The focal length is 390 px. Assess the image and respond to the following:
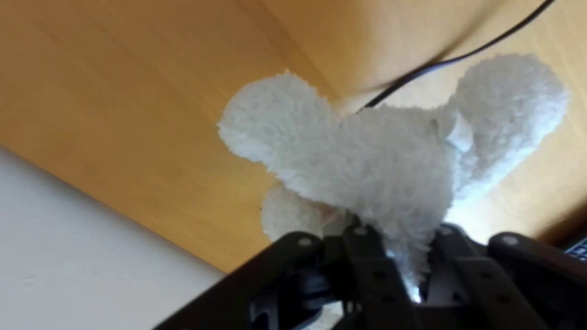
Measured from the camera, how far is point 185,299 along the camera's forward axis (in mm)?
381

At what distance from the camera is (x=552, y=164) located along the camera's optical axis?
330mm

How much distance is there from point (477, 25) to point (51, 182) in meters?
0.337

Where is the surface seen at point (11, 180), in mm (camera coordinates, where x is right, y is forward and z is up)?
(-213, 302, -12)

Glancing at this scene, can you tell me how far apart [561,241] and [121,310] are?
434 millimetres

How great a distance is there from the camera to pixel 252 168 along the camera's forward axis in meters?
0.320

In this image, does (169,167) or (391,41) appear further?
(169,167)

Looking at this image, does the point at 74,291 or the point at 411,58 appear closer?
the point at 411,58

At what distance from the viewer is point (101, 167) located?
0.313 m

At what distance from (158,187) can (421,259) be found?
10.09 inches

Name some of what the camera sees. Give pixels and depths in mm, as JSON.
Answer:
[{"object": "bear", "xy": [382, 155], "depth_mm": 133}]

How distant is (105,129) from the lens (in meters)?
0.289

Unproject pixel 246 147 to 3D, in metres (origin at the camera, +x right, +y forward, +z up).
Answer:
(-0.017, 0.145, 0.006)

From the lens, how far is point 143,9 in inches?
9.16

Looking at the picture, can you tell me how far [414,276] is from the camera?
13.1cm

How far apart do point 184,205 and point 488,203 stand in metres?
0.280

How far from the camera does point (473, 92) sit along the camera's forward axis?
144 mm
